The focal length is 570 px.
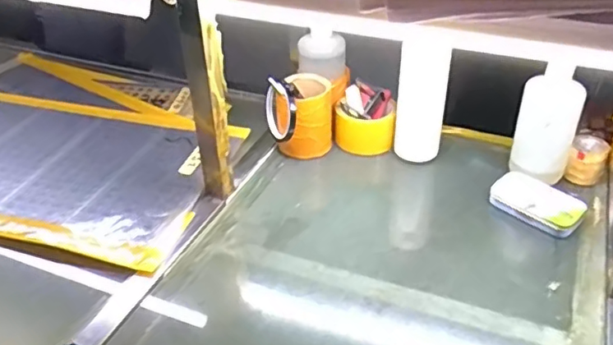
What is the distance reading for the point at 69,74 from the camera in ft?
3.36

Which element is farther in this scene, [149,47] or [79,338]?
[149,47]

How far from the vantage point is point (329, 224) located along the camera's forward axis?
0.73 m

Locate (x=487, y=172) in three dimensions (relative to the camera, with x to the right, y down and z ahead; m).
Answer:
(0.257, 0.001, 0.809)

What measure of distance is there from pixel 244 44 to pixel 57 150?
335 millimetres

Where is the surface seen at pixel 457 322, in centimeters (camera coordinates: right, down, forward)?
(16.0, 15.9, 60.2)

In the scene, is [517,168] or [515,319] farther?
[517,168]

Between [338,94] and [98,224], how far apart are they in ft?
1.32

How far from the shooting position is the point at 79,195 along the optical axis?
2.477 ft

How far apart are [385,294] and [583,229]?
0.889 ft

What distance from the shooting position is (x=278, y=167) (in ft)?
2.76

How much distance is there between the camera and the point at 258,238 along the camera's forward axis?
71.7 centimetres

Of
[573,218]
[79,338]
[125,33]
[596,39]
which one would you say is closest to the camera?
[596,39]

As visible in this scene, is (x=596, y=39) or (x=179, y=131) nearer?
(x=596, y=39)

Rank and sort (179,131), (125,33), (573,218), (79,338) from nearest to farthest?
1. (79,338)
2. (573,218)
3. (179,131)
4. (125,33)

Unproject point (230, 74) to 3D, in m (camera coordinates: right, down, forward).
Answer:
(-0.129, -0.167, 0.969)

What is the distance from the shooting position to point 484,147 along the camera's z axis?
0.85m

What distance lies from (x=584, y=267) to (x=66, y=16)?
1298 millimetres

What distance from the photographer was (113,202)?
738mm

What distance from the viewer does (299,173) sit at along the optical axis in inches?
33.35

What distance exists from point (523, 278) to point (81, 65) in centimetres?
84.6

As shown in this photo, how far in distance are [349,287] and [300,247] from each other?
0.09 meters

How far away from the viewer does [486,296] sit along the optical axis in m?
0.64
